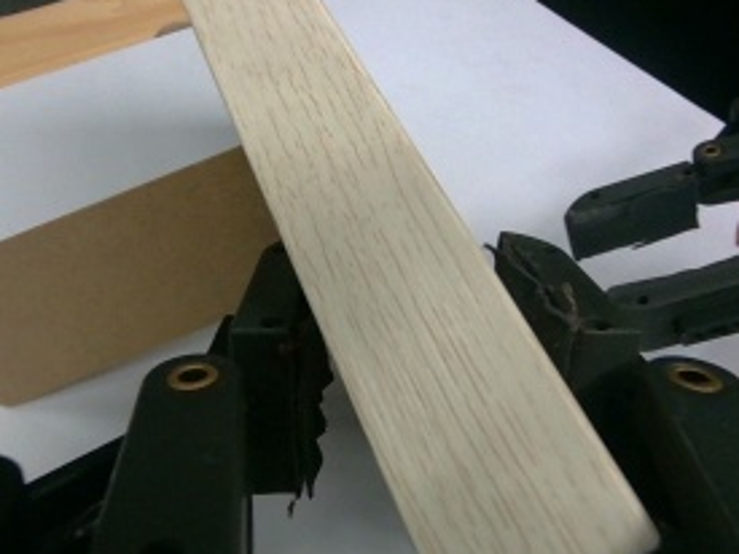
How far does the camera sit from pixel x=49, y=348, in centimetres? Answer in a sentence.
Pixel x=49, y=348 is at a depth of 22.3 cm.
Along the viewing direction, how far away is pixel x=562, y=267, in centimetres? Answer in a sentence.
From the viewpoint of this photo, pixel x=562, y=267 is 9.6 cm away.
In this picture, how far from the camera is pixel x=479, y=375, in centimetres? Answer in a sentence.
Relative to the camera, pixel x=479, y=375 sits at a depth of 6.7 cm.
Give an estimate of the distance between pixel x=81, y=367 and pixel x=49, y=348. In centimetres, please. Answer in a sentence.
The estimated distance from pixel x=49, y=348 to pixel x=81, y=367 is 1.4 cm.
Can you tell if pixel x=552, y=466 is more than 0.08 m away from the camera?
No
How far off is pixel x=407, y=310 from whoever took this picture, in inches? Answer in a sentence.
Pixel x=407, y=310 is at a depth of 2.8 in.
